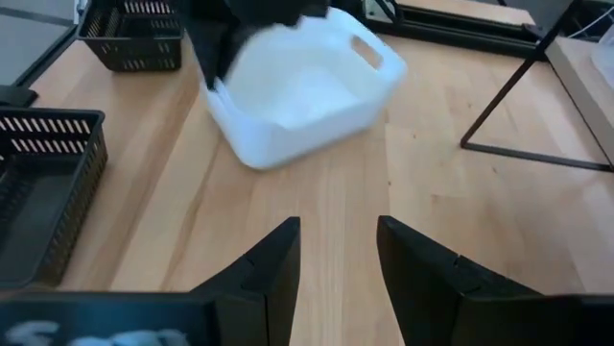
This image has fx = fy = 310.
Query: How far do you reckon the spot at pixel column 20, row 199 is from the spot at pixel column 250, row 131, in millimetres?
Result: 212
Query: How far do you reckon the spot at pixel column 526, row 169 is from the spot at pixel column 112, row 177, in millimetres?
Result: 454
Query: How far do you reckon the spot at pixel column 42, row 129 is from the spot at pixel column 158, row 161, in millimetres?
Result: 99
Query: Has the spot at pixel column 158, row 161 got more than 130 mm of space between it and the camera?
Result: yes
Query: Is the spot at pixel column 526, row 169 out past 200 mm from the camera?
Result: yes
